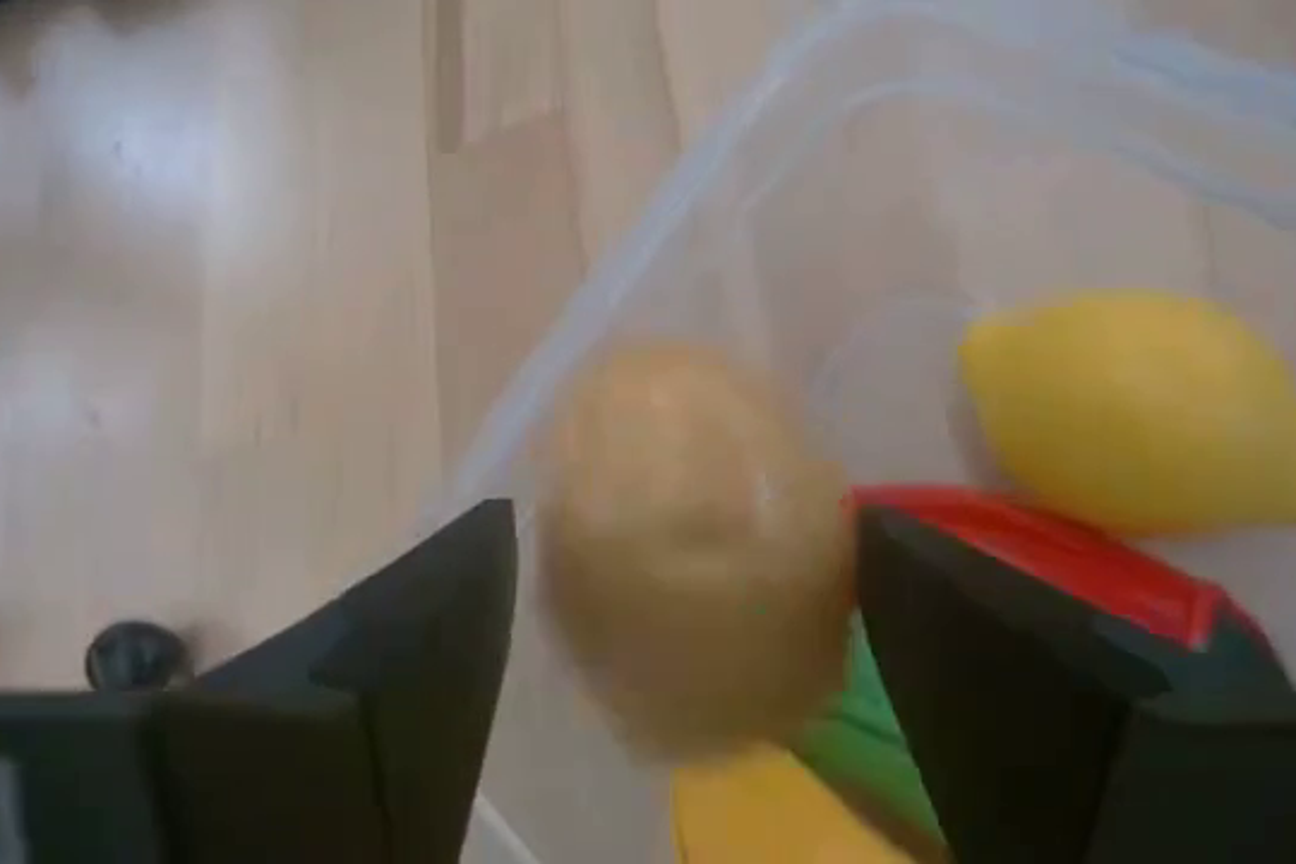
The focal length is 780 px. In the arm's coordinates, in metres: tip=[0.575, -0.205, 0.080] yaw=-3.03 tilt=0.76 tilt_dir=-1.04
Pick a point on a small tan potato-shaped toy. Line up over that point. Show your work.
Small tan potato-shaped toy: pixel (694, 526)
Going straight down, the gripper lands at: (684, 558)
Gap right in the image ≈ 0.002 m
Gap up in the image ≈ 0.004 m
Image right, in the arm's axes = (cos(yaw), sin(yaw)) = (cos(-3.03), sin(-3.03)) = (-0.994, -0.111)
Image up, in the arm's axes = (-sin(yaw), cos(yaw)) = (0.111, -0.994)
Move = gap right · image right + gap up · image up = 0.002 · (-0.994, -0.111) + 0.004 · (0.111, -0.994) = (-0.002, -0.004) m
New position = tip + move = (0.575, -0.205) + (-0.002, -0.004) = (0.573, -0.209) m
Length of the move = √((-0.002)² + (-0.004)²) = 0.004 m
Lined up before moving (within 0.02 m)? 0.004 < 0.02, so yes
